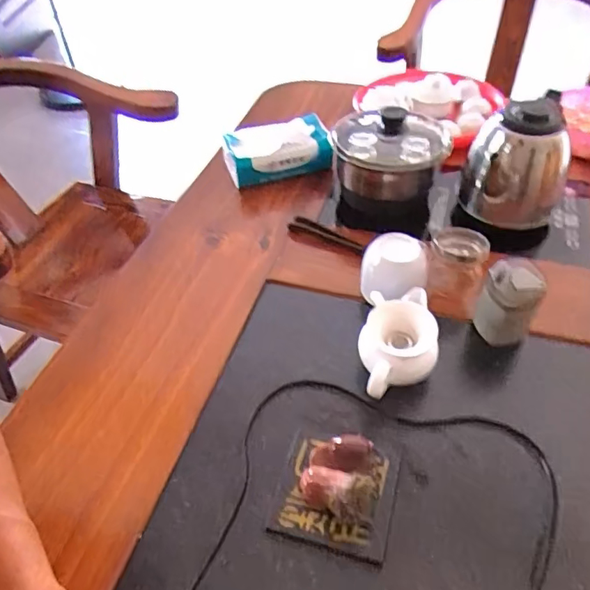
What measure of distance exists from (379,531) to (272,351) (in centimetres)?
22.4

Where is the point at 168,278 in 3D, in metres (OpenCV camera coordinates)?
(-0.168, -0.021, 0.687)

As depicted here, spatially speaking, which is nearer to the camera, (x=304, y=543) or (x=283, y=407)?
(x=304, y=543)

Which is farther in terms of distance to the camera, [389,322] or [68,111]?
[68,111]

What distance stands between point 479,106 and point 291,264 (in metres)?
0.485

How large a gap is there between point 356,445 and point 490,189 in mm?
374

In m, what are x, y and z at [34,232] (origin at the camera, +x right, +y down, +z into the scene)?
(-0.643, -0.155, 1.279)

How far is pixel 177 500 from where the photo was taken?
459mm

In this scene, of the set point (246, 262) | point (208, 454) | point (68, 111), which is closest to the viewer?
point (208, 454)

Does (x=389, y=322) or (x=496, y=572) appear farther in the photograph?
(x=389, y=322)

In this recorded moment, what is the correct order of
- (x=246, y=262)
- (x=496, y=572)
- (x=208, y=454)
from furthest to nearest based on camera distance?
(x=246, y=262) > (x=208, y=454) > (x=496, y=572)

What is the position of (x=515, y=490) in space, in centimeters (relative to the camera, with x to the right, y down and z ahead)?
(19.7, 17.4, 46.0)

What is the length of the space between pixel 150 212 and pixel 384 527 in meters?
1.081

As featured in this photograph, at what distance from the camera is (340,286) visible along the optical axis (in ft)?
2.123

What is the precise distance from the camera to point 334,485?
1.438ft

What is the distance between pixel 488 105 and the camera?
36.30 inches

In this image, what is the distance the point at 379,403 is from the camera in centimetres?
53.0

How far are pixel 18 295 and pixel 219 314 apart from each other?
2.419 ft

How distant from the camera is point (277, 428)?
521 mm

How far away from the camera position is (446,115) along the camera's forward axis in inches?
35.92

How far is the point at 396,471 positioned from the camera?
481 mm

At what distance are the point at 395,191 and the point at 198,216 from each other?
287 millimetres

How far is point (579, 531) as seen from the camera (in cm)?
43.1
